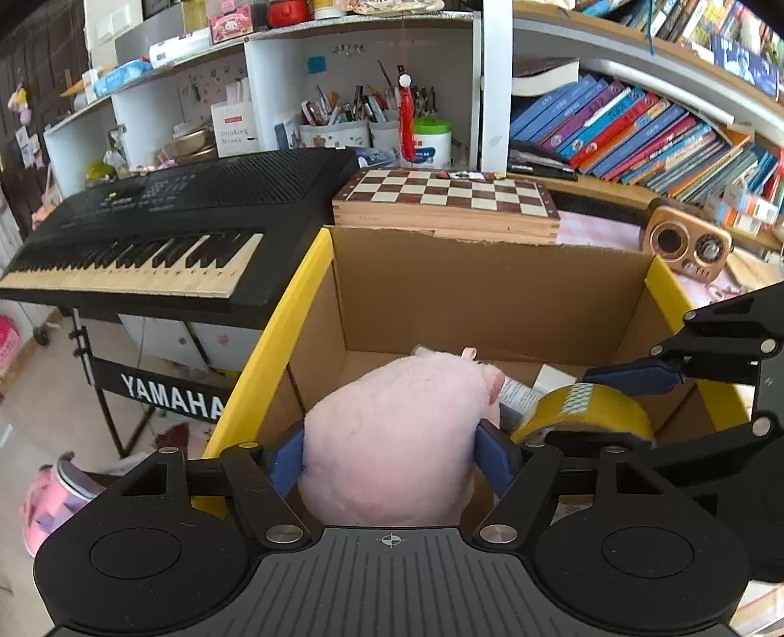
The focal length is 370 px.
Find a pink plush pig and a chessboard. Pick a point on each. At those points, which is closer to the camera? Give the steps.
Pink plush pig: pixel (397, 431), depth ~ 12.3 cm
Chessboard: pixel (441, 196), depth ~ 43.7 cm
Depths: 12.3 < 43.7
Answer: pink plush pig
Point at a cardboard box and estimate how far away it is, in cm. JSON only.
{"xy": [490, 294], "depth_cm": 24.9}
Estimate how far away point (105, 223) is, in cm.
51.3
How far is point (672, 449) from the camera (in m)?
0.092
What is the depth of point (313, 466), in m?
0.125
